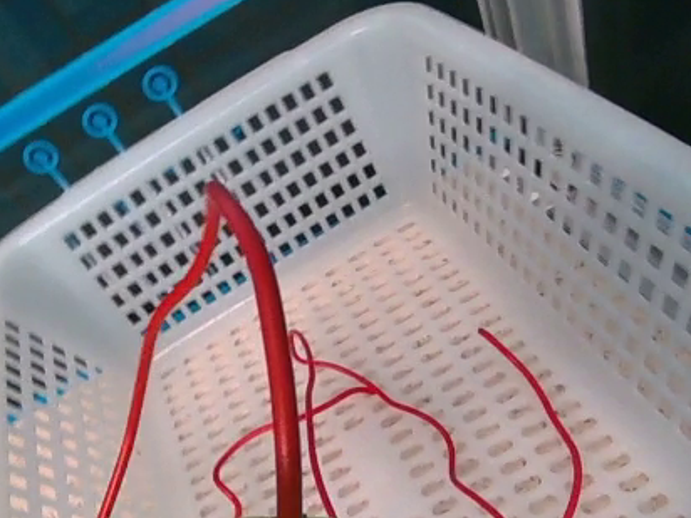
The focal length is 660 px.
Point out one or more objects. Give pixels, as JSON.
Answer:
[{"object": "red cable", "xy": [269, 332]}]

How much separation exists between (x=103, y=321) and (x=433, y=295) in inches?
7.02

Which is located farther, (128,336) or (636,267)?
(128,336)

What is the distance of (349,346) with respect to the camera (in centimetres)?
33.1

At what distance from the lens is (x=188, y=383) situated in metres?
0.350

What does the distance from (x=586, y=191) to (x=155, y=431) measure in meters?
0.232

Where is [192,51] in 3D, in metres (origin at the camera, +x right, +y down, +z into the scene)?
(-0.078, -0.104, 0.332)

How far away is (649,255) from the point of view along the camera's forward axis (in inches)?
8.86

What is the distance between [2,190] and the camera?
0.335 meters

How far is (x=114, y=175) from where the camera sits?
1.095ft

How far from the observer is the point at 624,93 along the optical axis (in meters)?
0.357

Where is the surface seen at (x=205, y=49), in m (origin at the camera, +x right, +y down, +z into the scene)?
(-0.071, -0.105, 0.334)

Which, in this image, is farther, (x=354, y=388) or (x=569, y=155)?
(x=354, y=388)

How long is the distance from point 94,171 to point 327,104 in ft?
0.415

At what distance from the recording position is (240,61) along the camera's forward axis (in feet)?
1.130

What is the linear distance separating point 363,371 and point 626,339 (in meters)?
0.119

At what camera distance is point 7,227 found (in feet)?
1.139

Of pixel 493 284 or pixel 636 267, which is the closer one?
pixel 636 267
